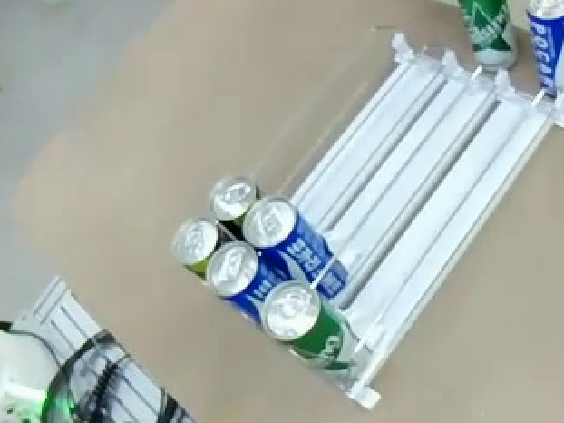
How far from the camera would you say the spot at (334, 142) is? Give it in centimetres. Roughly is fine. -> 79 centimetres.
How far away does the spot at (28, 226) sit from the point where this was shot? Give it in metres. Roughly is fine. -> 0.99 metres.
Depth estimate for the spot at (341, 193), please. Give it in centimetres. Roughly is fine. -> 74 centimetres.
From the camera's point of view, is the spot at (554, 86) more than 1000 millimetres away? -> No.
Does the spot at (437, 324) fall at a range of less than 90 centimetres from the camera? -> Yes.
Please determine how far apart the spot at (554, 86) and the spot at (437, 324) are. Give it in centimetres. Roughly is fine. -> 29 centimetres.
